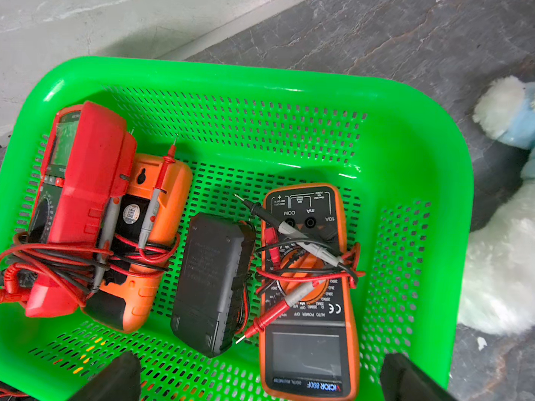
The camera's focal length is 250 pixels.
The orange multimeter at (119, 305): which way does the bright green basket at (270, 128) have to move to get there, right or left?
left
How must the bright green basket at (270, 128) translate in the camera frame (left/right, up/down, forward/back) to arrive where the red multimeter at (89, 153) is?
149 mm left / 27 mm down / 23 mm back
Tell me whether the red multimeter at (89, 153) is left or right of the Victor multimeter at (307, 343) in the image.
left
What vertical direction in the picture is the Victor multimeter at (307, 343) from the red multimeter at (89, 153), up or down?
down
